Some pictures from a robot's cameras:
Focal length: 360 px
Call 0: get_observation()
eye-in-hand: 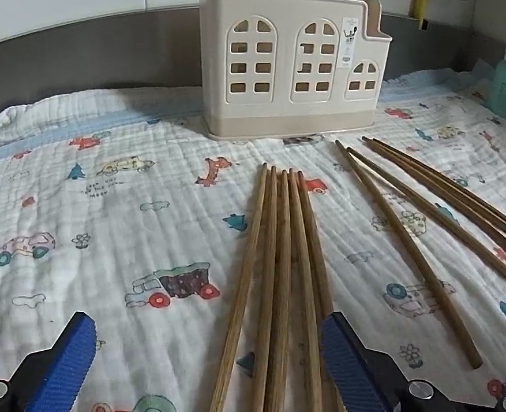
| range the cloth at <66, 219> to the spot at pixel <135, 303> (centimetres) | 9.9 |
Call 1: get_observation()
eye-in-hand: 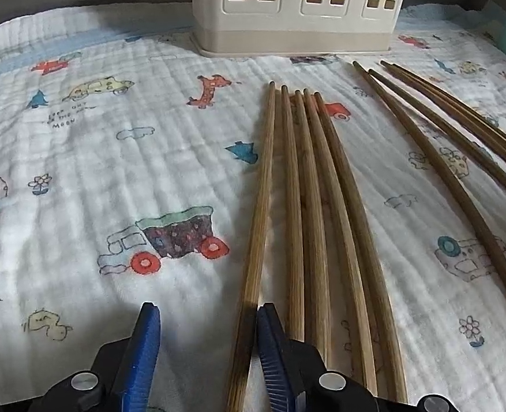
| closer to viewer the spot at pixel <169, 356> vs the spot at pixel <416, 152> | spot at pixel <169, 356> |
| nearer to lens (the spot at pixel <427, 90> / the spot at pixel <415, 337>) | spot at pixel <415, 337> |
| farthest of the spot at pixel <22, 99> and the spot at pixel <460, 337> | spot at pixel <22, 99> |
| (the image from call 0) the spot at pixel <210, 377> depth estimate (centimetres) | 16.0 |
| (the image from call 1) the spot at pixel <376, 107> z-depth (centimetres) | 23.6 |
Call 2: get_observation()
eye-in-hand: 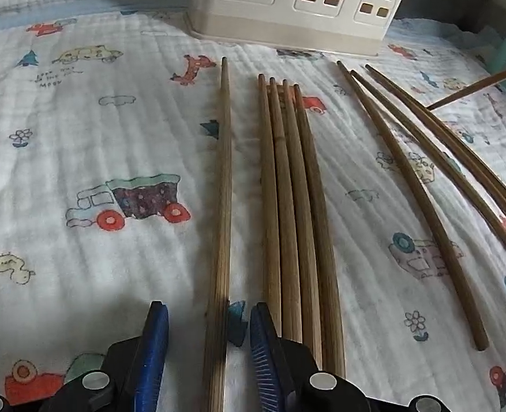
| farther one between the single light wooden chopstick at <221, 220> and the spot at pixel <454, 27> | spot at pixel <454, 27> |
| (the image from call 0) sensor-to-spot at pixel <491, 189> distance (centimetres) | 31.4 |
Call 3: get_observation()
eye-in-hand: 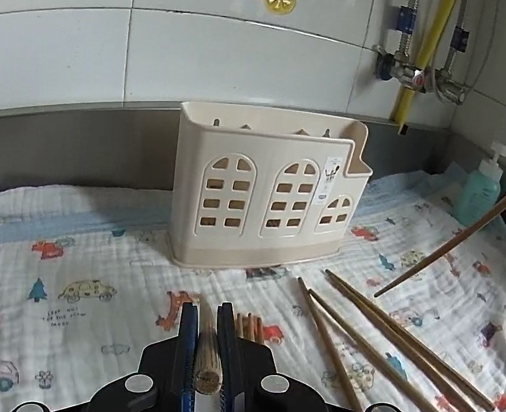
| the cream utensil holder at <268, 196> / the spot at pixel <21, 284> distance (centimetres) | 23.5 |
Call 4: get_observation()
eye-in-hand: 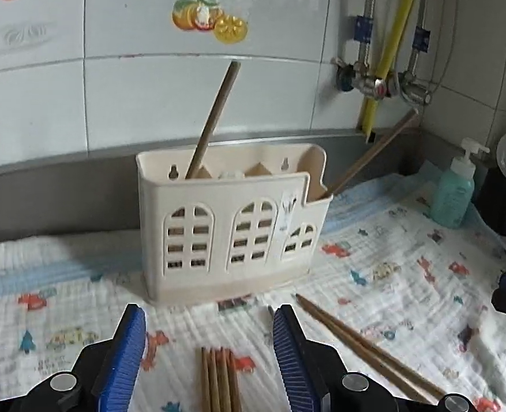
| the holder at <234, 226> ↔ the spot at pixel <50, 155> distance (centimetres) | 23.0 |
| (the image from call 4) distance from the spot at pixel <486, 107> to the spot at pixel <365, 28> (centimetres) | 31.2 |
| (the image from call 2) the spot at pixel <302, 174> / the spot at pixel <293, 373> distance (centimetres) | 11.7 |
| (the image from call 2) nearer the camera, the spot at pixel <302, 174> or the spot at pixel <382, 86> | spot at pixel <302, 174> |
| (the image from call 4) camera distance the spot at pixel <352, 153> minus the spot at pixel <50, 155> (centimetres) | 23.3 |
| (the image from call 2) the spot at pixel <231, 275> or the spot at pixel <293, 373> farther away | spot at pixel <231, 275> |
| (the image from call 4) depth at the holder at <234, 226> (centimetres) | 32.1 |
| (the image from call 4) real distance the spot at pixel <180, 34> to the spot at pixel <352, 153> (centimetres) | 34.9 |
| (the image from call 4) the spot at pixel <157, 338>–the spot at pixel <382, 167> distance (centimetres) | 53.3 |
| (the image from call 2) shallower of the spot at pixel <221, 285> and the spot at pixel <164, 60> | spot at pixel <221, 285> |
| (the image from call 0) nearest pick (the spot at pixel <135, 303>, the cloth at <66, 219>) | spot at pixel <135, 303> |
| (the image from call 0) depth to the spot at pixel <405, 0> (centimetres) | 50.1 |
